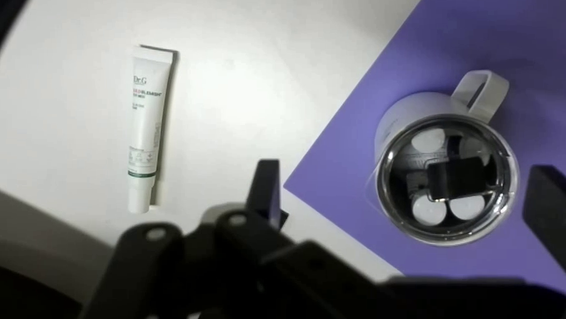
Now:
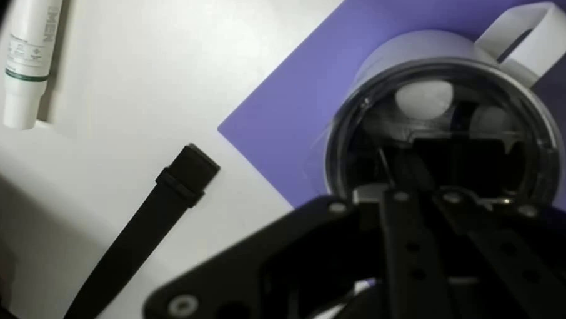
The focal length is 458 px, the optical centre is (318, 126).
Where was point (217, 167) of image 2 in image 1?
[286, 214]
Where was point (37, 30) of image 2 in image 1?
[149, 140]
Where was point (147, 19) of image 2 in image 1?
[223, 119]
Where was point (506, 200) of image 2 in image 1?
[490, 191]
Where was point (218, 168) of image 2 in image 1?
[287, 215]
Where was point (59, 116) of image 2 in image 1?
[164, 199]
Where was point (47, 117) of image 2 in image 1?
[156, 202]
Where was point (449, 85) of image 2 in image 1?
[441, 129]
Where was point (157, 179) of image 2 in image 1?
hidden
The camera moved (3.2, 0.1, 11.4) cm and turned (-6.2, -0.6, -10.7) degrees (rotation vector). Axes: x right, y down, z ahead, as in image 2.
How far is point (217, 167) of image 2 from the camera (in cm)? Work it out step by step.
Match in image 1: (286, 214)
Lens distortion: small
With the camera's turn undone = (286, 214) rotated by (6.2, 0.6, 10.7) degrees = (280, 157)
Shift in x = 280 - 217 = 63 px
Pixels from centre = 280 - 318 = -38 px
Depth = (focal length × move right - pixels from centre × move ahead) / shift = (458 × 3.2 - (-38) × 11.4) / 63 = (1465.6 - (-433.2)) / 63 = 1898.8 / 63 = 30.1 cm
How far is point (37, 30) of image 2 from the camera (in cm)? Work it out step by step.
Match in image 1: (149, 140)
Lens distortion: small
With the camera's turn undone = (149, 140) rotated by (6.2, 0.6, 10.7) degrees = (158, 59)
Shift in x = 158 - 37 = 121 px
Pixels from centre = 158 - 318 = -160 px
Depth = (focal length × move right - pixels from centre × move ahead) / shift = (458 × 3.2 - (-160) × 11.4) / 121 = (1465.6 - (-1824)) / 121 = 3289.6 / 121 = 27.2 cm
